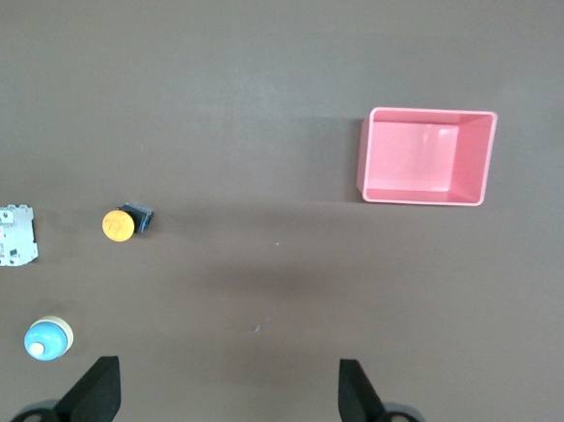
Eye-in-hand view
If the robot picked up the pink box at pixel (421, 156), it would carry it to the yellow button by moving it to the left in the frame.
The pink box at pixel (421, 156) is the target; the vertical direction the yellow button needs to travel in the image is up.
